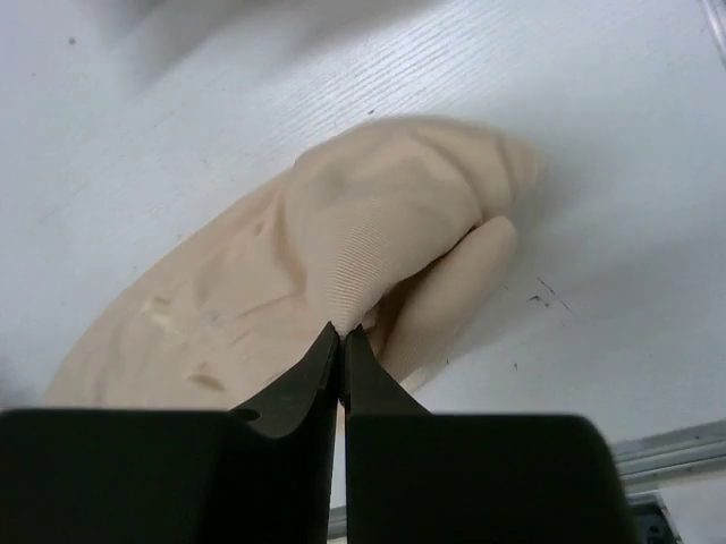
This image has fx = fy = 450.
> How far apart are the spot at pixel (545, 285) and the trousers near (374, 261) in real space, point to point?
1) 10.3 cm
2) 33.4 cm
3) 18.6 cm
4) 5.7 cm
3
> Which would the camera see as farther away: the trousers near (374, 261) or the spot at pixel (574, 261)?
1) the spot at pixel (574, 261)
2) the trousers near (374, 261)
1
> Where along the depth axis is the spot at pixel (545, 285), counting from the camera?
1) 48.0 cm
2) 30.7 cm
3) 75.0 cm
2
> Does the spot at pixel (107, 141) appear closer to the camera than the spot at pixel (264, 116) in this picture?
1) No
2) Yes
1
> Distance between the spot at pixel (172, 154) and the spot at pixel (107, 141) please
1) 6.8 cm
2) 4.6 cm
1
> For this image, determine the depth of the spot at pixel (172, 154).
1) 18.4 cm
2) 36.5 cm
2
